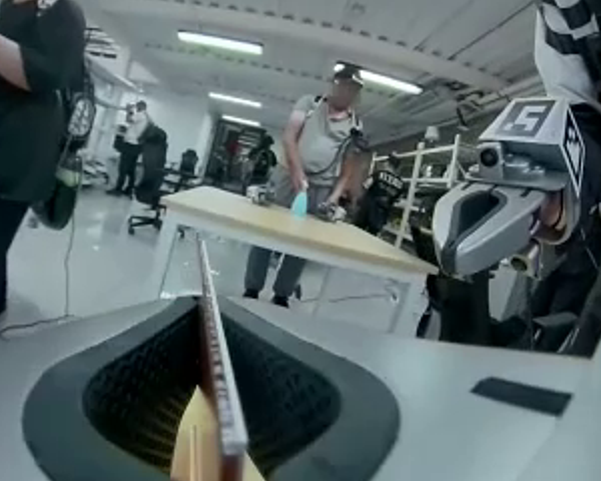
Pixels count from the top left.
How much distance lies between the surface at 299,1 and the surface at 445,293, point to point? 3.02 m.
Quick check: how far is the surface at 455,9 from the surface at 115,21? 4.48 m.
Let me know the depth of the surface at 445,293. 1.28 m.
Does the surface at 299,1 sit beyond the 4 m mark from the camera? No.
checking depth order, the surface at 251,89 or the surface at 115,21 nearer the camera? The surface at 115,21.
